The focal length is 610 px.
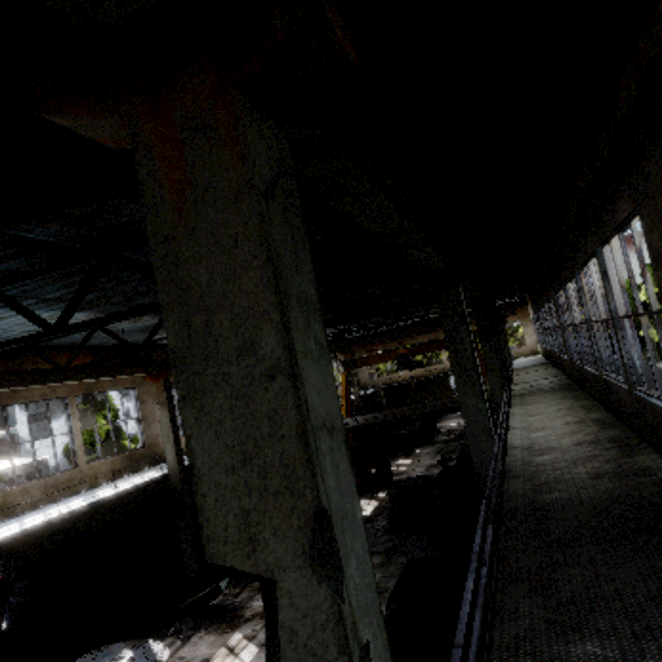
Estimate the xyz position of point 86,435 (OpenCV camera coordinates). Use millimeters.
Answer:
(-18454, 7911, 49096)

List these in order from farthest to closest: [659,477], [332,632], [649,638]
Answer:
[659,477], [649,638], [332,632]

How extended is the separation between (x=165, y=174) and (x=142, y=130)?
0.20 meters

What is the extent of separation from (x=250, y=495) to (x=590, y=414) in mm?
14211

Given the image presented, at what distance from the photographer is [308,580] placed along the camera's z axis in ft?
7.19

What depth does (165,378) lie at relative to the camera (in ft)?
79.1

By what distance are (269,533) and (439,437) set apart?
44818mm

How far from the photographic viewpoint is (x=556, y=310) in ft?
77.5

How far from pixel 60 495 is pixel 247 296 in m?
22.7

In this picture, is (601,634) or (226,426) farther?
(601,634)

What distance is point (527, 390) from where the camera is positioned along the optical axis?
963 inches

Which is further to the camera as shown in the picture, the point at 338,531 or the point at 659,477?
the point at 659,477

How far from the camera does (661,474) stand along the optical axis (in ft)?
27.1

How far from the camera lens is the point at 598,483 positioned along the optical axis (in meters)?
8.55

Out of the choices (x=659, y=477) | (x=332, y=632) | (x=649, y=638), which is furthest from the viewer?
(x=659, y=477)

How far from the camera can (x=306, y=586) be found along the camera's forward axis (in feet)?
7.20

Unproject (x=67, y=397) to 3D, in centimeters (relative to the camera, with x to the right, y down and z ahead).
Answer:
(-960, 241, 2366)

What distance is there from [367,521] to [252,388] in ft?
81.7

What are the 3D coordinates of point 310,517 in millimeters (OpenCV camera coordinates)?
(-67, 652, 2190)

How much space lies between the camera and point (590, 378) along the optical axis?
16.8 meters

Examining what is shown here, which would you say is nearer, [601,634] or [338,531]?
[338,531]

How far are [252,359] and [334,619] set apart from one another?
0.94 m

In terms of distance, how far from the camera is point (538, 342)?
5265cm
